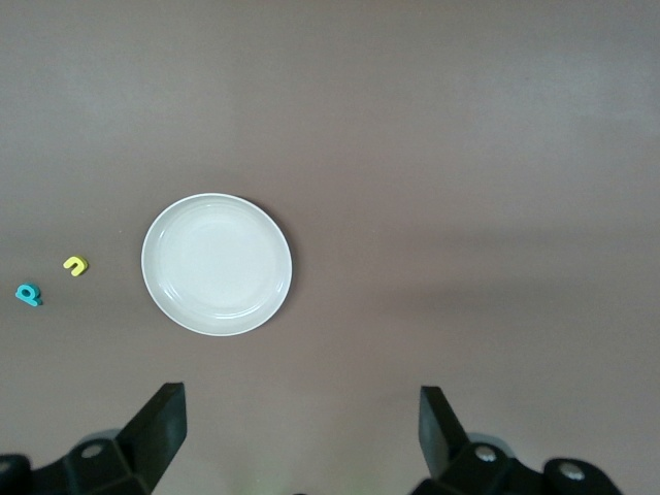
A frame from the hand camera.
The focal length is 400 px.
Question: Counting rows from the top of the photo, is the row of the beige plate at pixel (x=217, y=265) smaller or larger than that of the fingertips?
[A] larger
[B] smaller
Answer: B

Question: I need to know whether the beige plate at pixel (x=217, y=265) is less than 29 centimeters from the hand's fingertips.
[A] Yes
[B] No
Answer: B

